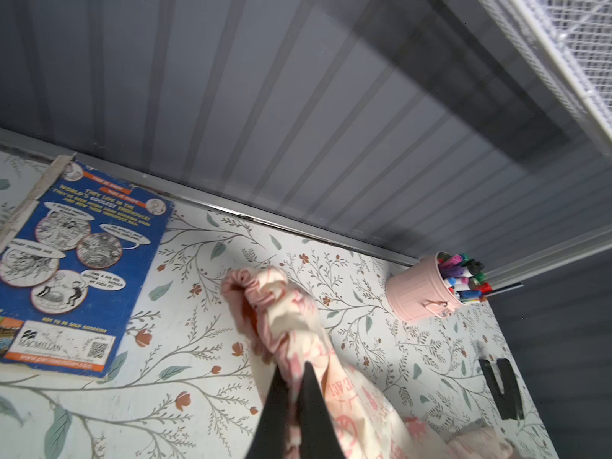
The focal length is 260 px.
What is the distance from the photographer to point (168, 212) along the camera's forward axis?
1.056ft

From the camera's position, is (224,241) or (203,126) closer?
(203,126)

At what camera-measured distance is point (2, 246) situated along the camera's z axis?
0.211 meters

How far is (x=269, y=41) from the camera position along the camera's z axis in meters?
0.259

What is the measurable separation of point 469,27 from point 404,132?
0.120 metres

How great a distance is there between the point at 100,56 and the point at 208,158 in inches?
6.02

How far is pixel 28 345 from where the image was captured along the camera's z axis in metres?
0.198

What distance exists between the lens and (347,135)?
362 mm

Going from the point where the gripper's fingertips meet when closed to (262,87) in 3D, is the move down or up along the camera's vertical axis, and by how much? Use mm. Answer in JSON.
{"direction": "up", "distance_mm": 204}

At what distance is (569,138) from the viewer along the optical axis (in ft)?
1.319

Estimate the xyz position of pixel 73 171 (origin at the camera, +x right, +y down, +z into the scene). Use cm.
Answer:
(-26.1, -6.1, 27.4)

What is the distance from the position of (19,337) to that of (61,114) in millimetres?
243

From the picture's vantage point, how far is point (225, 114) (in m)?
0.318

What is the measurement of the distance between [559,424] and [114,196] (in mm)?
985

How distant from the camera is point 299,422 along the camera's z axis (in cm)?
7.4

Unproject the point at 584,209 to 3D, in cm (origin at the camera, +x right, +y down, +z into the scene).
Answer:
(56.9, -3.8, 56.0)

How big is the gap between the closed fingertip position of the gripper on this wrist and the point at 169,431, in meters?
0.237

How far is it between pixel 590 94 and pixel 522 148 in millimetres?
255

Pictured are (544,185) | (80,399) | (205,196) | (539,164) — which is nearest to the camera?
(80,399)

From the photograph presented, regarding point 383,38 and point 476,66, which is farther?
point 476,66

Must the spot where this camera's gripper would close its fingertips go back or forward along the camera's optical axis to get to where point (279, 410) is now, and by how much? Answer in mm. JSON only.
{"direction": "back", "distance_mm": 25}

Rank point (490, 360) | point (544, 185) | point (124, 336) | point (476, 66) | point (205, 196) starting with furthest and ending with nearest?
point (490, 360)
point (544, 185)
point (205, 196)
point (476, 66)
point (124, 336)

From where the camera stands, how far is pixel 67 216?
25.3 centimetres

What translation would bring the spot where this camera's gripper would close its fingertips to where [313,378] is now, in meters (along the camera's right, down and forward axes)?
(0.007, -0.005, -0.011)

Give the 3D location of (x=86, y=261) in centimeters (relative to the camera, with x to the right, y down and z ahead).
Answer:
(-22.0, 3.0, 24.5)

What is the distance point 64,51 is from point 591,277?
3.380ft
